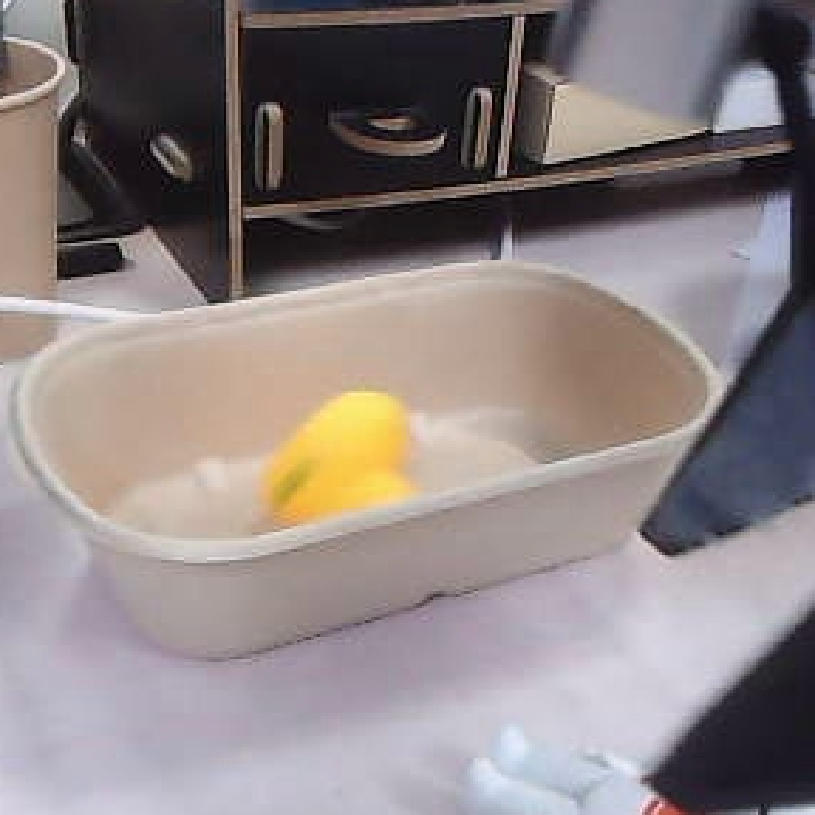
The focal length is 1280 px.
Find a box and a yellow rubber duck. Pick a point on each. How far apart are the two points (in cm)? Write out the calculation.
Box: pixel (578, 397), depth ~ 40.4 cm
Yellow rubber duck: pixel (346, 454), depth ~ 34.1 cm
Difference across the image ~ 7.4 cm
Depth difference = 40.4 - 34.1 = 6.3 cm
Total distance = sqrt(difference across the image**2 + depth difference**2) = sqrt(7.4**2 + 6.3**2) = 9.7 cm
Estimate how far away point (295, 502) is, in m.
0.341
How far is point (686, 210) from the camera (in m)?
0.569
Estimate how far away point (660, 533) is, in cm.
26.8
